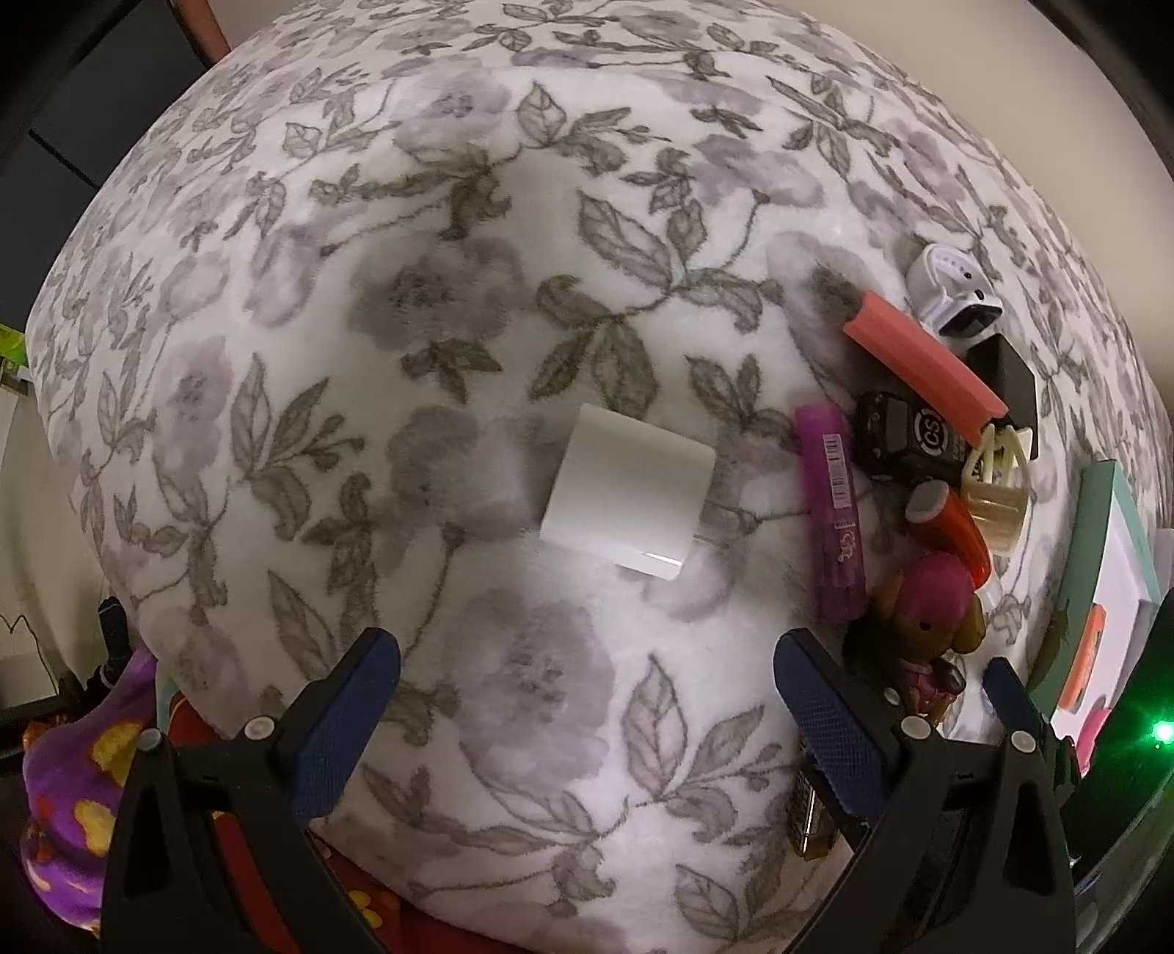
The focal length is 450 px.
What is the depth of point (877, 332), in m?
0.13
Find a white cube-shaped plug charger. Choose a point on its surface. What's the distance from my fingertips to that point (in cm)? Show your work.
Where the fingertips would meet: pixel (584, 621), depth ≈ 13.1 cm
White cube-shaped plug charger: pixel (627, 494), depth ≈ 12.3 cm
Forward = object depth − fingertip depth = 12.3 − 13.1 = -0.8 cm
Right of the fingertips ≈ 1.2 cm
Down from the fingertips ≈ -3.7 cm
Total distance = √(forward² + right² + down²) = √((-0.8)² + 1.2² + (-3.7)²) = 4.0 cm
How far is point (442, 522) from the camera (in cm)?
14.6
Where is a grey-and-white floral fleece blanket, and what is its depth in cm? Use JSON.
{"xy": [456, 309], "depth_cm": 15.2}
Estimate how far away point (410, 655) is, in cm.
14.2
